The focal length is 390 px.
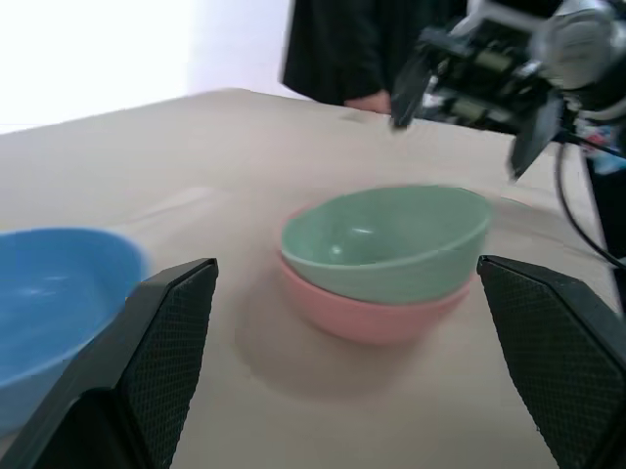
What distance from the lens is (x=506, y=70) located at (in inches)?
9.49

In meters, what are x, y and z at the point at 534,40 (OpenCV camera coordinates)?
(0.136, -0.121, 0.234)

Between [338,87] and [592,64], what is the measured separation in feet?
2.349

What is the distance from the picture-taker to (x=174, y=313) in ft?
0.241

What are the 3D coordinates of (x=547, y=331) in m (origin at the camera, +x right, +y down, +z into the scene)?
(0.045, 0.018, 0.073)

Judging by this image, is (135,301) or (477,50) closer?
(135,301)

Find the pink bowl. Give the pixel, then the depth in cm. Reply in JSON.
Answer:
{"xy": [372, 315], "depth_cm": 20.3}

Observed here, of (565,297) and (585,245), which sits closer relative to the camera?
(565,297)

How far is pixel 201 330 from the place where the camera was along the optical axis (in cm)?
9.0

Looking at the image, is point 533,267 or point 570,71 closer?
point 533,267

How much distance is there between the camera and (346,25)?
0.849 metres

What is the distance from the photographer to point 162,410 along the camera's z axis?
2.63 inches

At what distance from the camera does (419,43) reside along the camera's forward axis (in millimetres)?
256

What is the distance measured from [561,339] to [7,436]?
0.745 ft

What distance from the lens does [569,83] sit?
9.91 inches

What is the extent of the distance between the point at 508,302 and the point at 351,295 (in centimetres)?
11.6

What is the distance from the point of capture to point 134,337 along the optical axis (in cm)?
6.3

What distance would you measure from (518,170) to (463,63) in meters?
0.078
